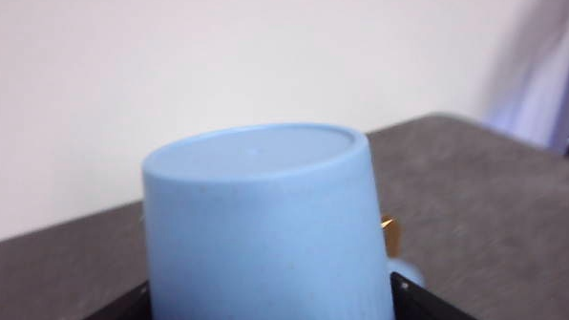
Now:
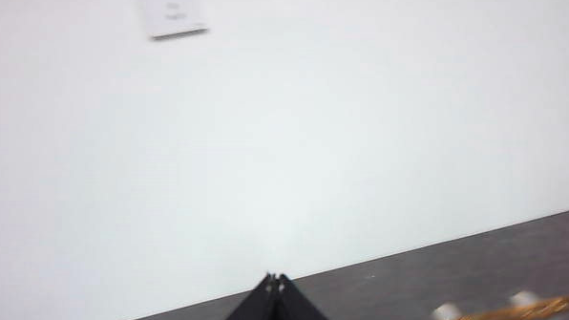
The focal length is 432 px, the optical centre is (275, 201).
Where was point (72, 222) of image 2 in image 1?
out of view
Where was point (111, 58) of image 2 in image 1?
out of view
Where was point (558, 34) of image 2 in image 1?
out of view
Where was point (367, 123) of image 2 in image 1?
[137, 40]
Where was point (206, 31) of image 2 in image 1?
out of view
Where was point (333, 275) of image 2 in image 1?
[110, 224]
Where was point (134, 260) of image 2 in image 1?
out of view
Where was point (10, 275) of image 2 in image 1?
out of view
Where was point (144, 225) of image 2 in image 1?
out of view
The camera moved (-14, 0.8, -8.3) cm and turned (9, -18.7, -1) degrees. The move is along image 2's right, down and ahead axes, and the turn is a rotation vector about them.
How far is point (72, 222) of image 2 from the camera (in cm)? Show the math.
Same point in image 1: out of view, so can't triangulate
Depth by eye ≈ 71.8 cm
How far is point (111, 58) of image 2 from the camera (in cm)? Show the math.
Same point in image 1: out of view, so can't triangulate
Depth by eye ≈ 66.3 cm
